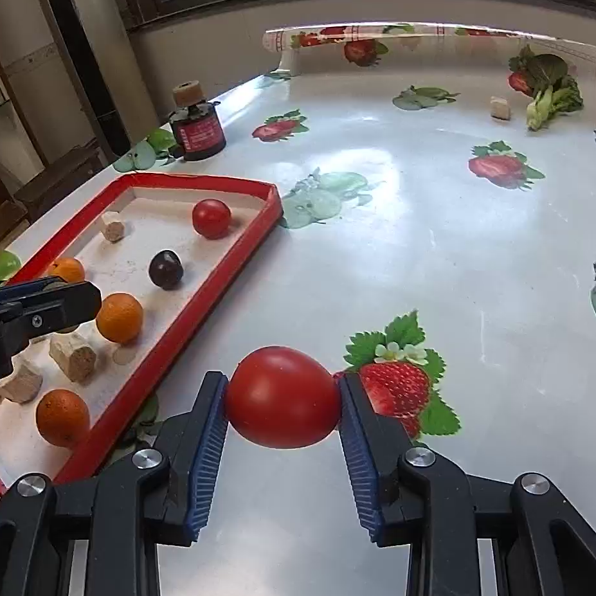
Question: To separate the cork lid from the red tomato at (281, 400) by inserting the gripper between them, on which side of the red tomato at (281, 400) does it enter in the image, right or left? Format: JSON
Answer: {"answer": "left"}

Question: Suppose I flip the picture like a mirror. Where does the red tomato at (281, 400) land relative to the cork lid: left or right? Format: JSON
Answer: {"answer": "left"}

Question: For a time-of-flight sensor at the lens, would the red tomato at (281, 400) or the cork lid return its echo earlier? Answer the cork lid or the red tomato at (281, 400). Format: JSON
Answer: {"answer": "the red tomato"}

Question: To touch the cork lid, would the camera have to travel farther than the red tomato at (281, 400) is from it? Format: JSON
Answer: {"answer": "yes"}

